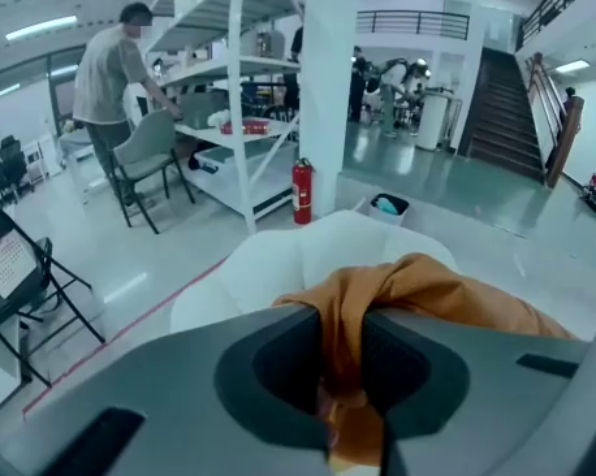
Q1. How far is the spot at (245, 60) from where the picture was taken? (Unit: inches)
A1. 28.3

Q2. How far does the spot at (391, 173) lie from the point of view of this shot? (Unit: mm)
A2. 1368

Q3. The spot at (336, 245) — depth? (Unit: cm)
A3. 51.2

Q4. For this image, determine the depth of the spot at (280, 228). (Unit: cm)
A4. 137.0

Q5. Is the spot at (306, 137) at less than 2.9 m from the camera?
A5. Yes.

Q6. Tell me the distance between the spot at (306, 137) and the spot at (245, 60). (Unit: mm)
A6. 574

